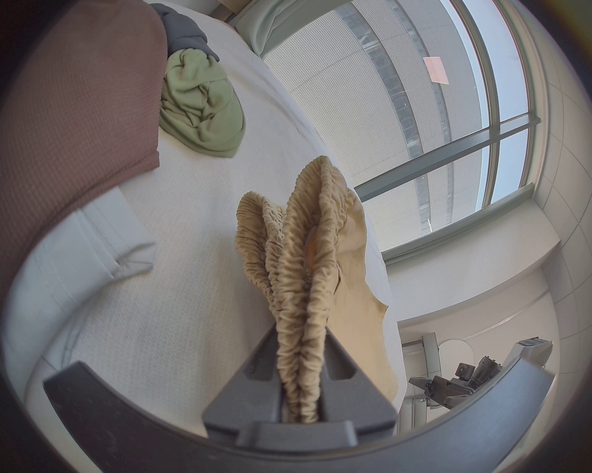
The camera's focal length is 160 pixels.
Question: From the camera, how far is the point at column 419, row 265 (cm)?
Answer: Looks like 163.1 centimeters.

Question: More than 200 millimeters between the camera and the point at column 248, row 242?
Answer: nope

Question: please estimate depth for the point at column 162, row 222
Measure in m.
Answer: 0.079 meters, roughly.

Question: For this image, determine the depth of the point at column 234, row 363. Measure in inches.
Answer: 3.2 inches, roughly.

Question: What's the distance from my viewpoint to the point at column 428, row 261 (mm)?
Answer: The point at column 428, row 261 sits about 1575 millimeters away.

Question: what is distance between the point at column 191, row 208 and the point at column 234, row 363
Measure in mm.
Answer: They're about 107 millimeters apart.

